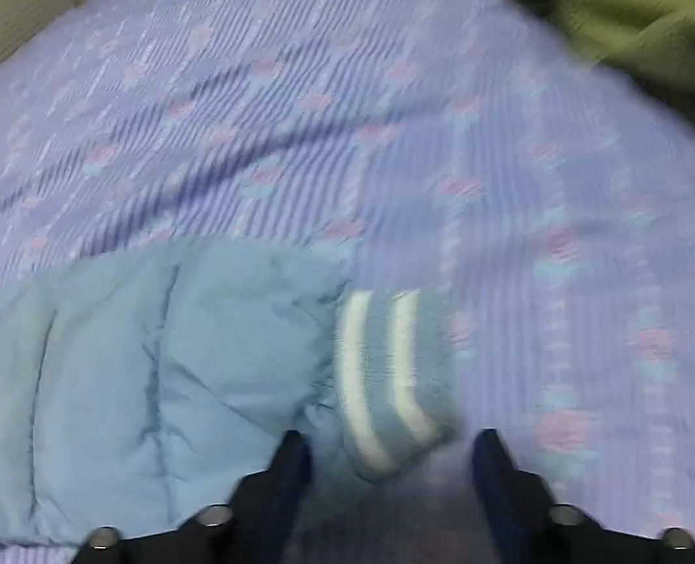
What is the true 3D distance from the spot at <468, 286> to the spot at <637, 54>?
(1) 496 millimeters
(2) 195 millimeters
(3) 311 millimeters
Answer:
3
Give the depth of the spot at <320, 544> relative to the camera.
(1) 84 millimeters
(2) 123 millimeters
Answer:
2
Which is further off, the spot at <662, 522> or the spot at <473, 154>?
(1) the spot at <473, 154>
(2) the spot at <662, 522>
Answer:
1
Which one is farther, camera-wise: the spot at <637, 54> or the spot at <468, 286>?
(1) the spot at <468, 286>
(2) the spot at <637, 54>
Answer:
2
